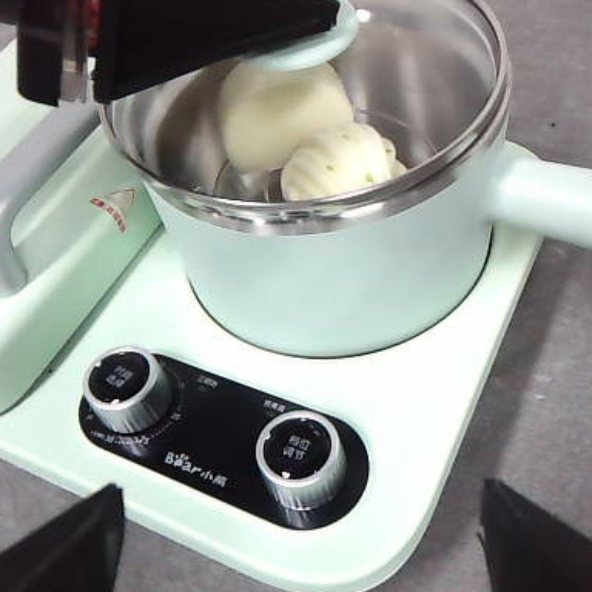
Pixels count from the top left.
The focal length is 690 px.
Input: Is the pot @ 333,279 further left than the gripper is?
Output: no
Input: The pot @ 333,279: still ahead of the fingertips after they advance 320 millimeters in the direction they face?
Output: no
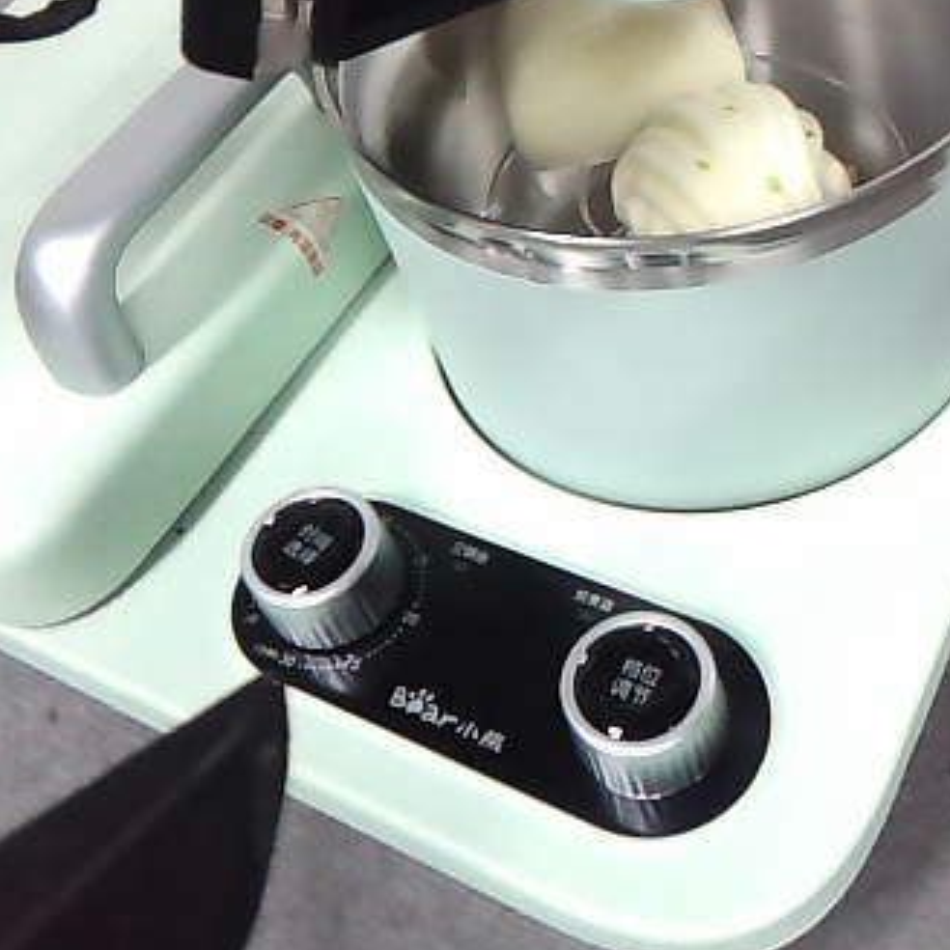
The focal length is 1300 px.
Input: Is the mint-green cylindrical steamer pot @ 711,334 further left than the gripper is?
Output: no
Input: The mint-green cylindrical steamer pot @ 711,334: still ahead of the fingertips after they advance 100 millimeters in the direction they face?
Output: yes
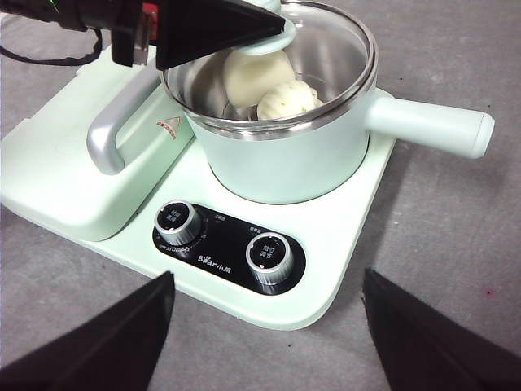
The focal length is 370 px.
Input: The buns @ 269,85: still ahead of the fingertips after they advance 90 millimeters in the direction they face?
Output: yes
